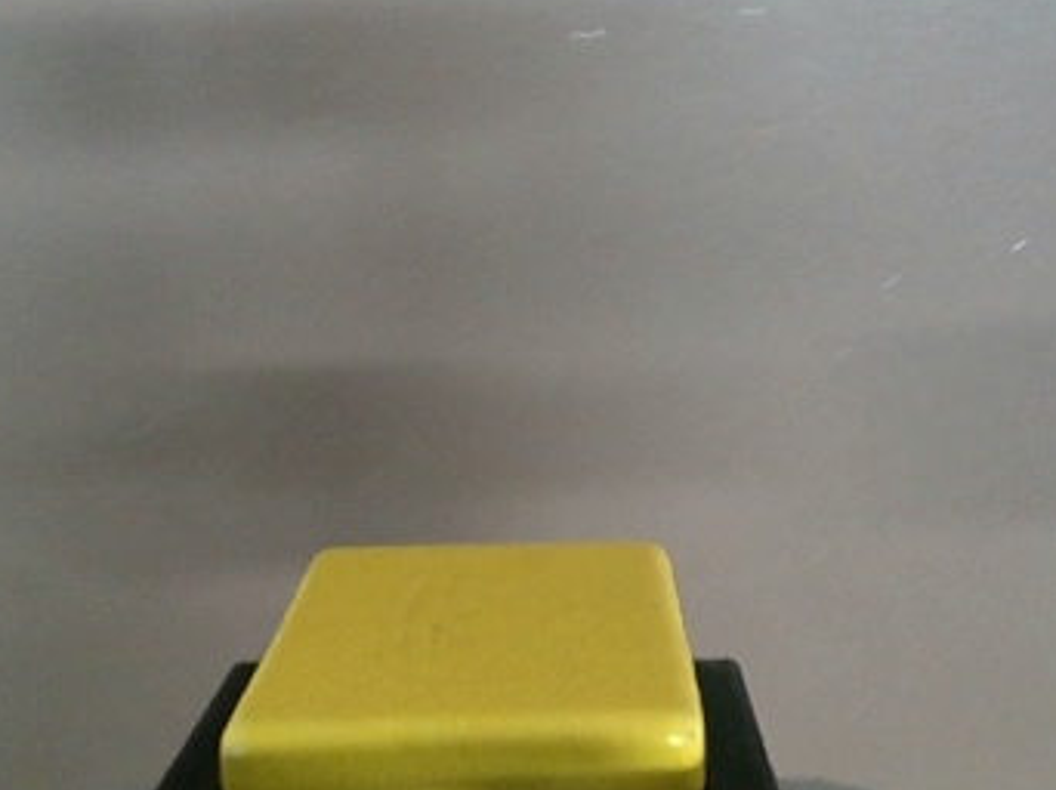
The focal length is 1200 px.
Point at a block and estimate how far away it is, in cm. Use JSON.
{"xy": [464, 748], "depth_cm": 11.4}
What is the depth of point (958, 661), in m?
0.309
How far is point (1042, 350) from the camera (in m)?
0.285
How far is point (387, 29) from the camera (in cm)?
26.5
